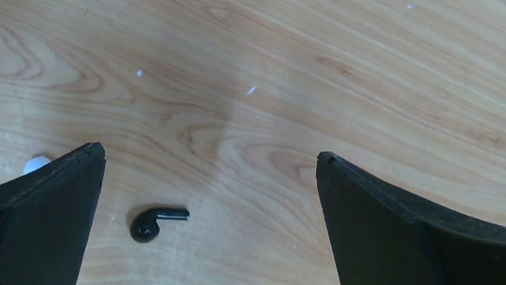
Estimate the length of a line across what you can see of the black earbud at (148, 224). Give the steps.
Actual size ~ 3.0 cm
Opposite edges: (131, 235), (179, 207)
Apparent size = sqrt((179 - 131)**2 + (235 - 207)**2) = 56 px
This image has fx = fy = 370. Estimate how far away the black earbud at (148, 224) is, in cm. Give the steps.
Depth = focal length * actual size / apparent size = 370 * 3.0 / 56 = 19.8 cm
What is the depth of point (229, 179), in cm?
21.3
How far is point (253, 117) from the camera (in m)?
0.21
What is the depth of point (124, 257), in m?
0.20
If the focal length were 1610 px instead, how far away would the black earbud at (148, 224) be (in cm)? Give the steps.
Depth = focal length * actual size / apparent size = 1610 * 3.0 / 56 = 86.2 cm
